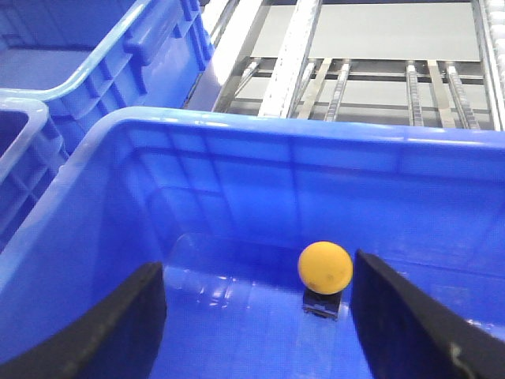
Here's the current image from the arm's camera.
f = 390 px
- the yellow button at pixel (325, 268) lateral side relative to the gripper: right
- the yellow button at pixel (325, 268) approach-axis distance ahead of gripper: 13.6cm
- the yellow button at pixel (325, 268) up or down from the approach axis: down
